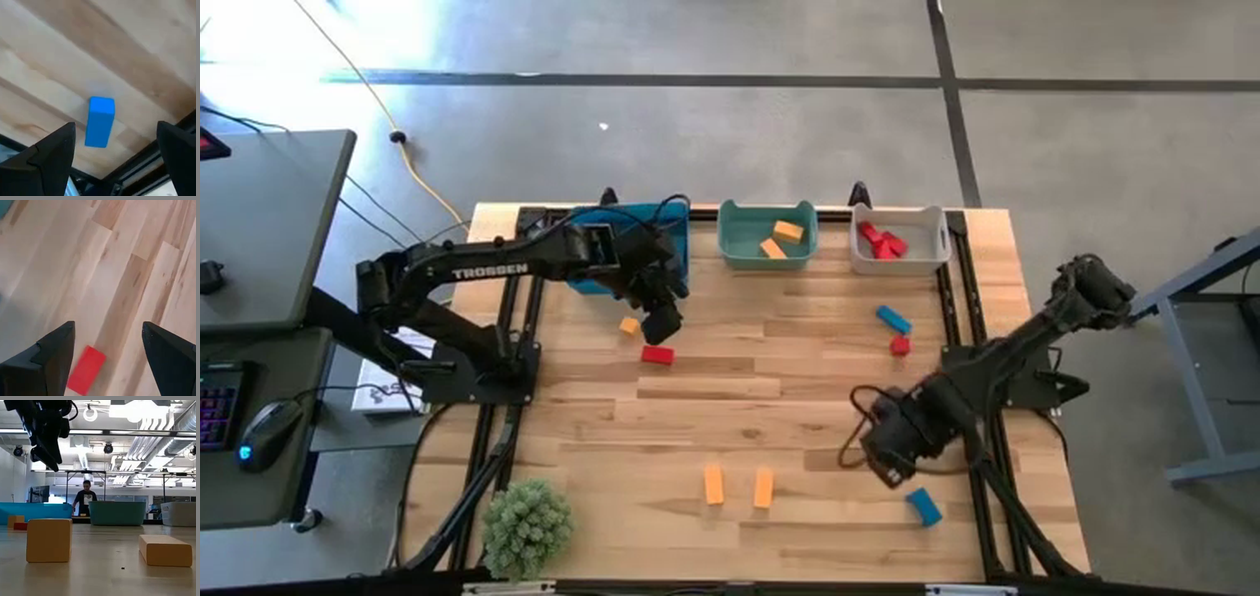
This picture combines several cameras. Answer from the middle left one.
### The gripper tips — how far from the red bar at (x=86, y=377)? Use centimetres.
15.4 cm

